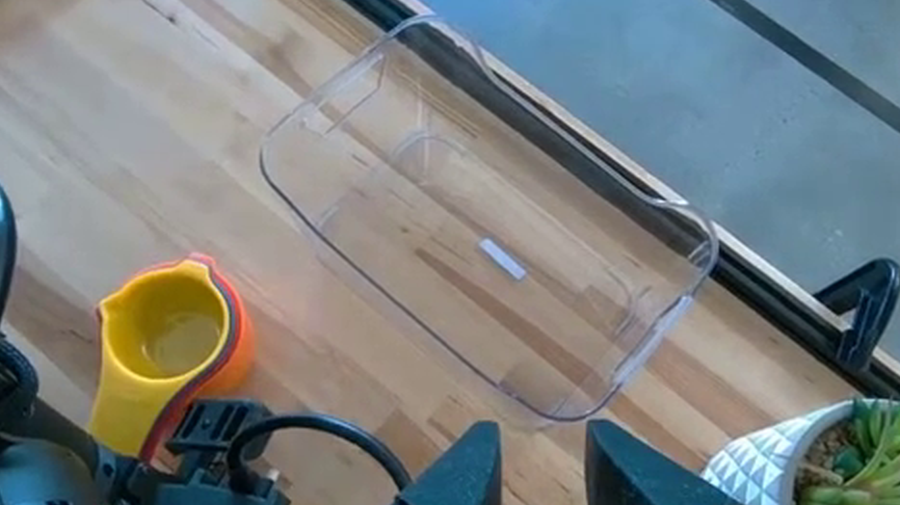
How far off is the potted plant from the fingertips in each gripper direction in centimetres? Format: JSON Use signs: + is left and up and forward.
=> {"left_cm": -17, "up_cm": -11, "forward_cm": 17}
